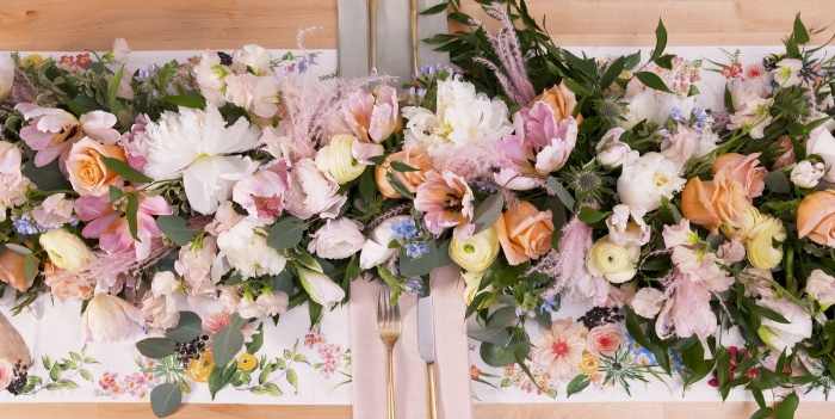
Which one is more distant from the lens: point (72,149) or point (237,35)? Point (237,35) is the more distant one.
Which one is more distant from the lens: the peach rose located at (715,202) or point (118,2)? Point (118,2) is the more distant one.
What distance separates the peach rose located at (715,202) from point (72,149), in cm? ~64.0 centimetres
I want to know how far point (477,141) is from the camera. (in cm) Point (477,141) sits about 96.9 centimetres away.
